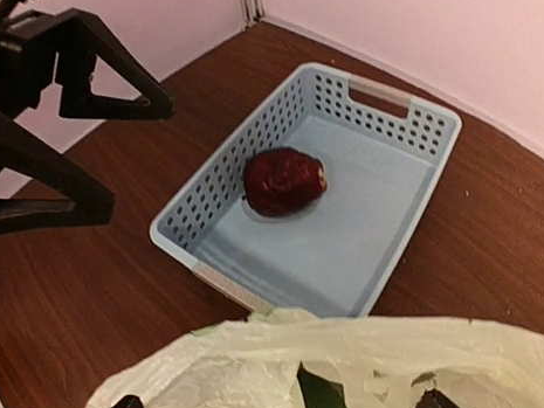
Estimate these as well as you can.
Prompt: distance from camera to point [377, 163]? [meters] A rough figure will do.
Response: Depth: 0.48 m.

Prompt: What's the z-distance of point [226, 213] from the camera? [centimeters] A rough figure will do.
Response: 46 cm, roughly.

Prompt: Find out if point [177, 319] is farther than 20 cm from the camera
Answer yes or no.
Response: Yes

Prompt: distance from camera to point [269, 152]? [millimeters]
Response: Close to 414 mm.

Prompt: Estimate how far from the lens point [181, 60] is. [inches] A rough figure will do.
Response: Maybe 28 in.

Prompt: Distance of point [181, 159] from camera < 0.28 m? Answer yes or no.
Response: No

